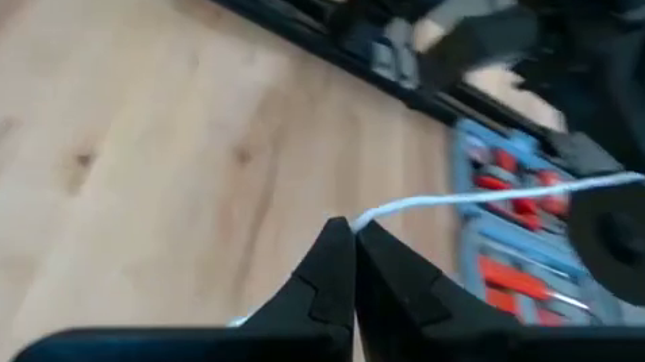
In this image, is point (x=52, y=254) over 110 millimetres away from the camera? Yes.
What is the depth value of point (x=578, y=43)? About 207 millimetres.
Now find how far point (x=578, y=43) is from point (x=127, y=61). About 307 millimetres.
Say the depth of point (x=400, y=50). About 490 millimetres.
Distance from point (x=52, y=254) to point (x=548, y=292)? About 451 millimetres.
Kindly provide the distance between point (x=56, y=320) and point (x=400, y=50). About 411 millimetres.
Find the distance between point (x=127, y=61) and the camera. About 337 millimetres.
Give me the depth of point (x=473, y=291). About 402 millimetres.
